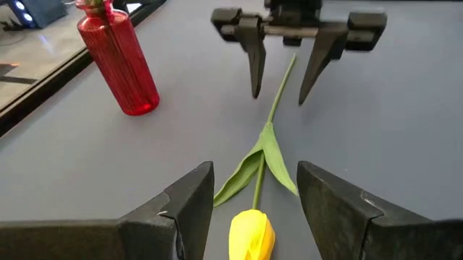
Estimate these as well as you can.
Question: Nudge the red vase a little leftward in the picture: are the leaf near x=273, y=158 and the red vase then further apart or closer together?
Answer: Further apart.

Question: Shove the red vase toward the leaf: does it go right or left in this picture?
Answer: Right.

Question: If a printer prints this photo starting from its bottom edge, which of the red vase or the leaf gets printed first?
Answer: The leaf.

